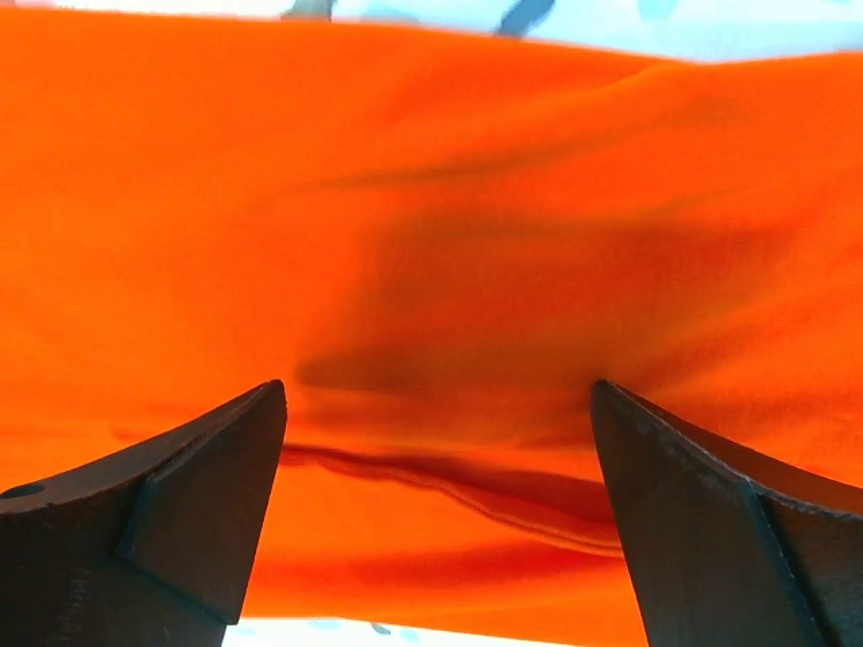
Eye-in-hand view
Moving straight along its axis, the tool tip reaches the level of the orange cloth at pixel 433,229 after 0.02 metres.
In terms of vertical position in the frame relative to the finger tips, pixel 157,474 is further down.
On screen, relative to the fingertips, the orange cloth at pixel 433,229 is higher.
